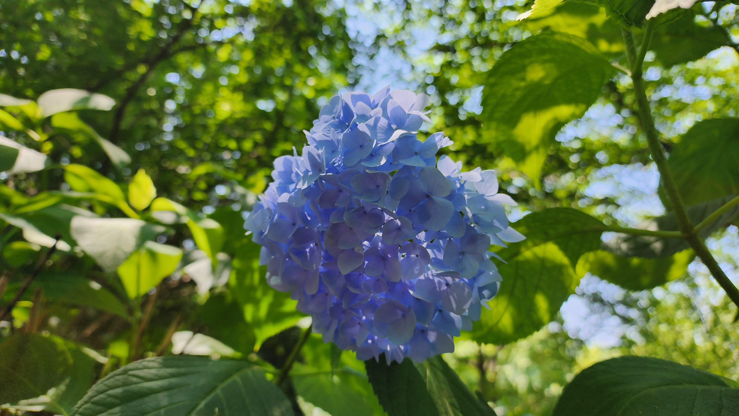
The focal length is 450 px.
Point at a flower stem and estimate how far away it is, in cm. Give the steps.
Location: (293, 356)
Edges: (276, 384), (312, 324)
Size in the image = √((312 − 276)² + (384 − 324)²) = 70 px
Actual size ≈ 5.1 cm
Distance from the camera = focal length × actual size ÷ size in the image = 450 × 5.1 ÷ 70 = 32.8 cm
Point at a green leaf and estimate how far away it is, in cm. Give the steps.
Location: (539, 95)
Edges: (501, 148), (581, 38)
Size in the image = √((581 − 501)² + (148 − 38)²) = 136 px
Actual size ≈ 10.2 cm
Distance from the camera = focal length × actual size ÷ size in the image = 450 × 10.2 ÷ 136 = 33.8 cm
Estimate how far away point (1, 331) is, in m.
0.28
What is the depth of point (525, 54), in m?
0.33
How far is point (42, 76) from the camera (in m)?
0.41
